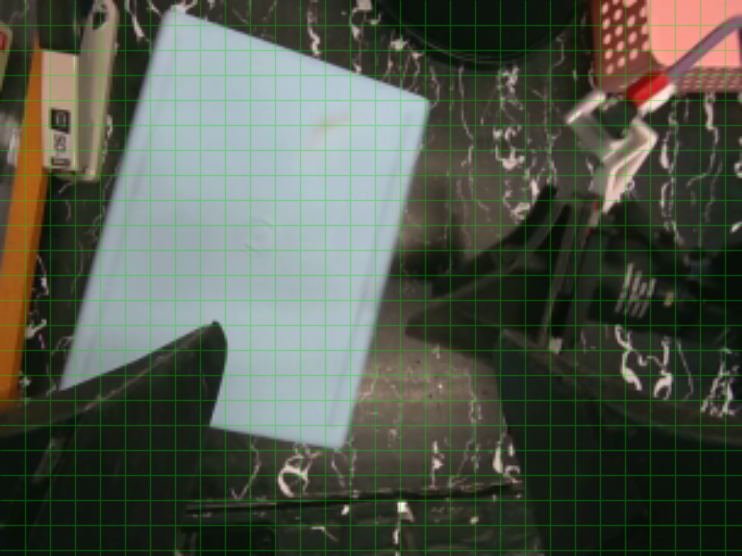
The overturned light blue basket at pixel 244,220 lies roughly 187 millimetres from the fingertips.
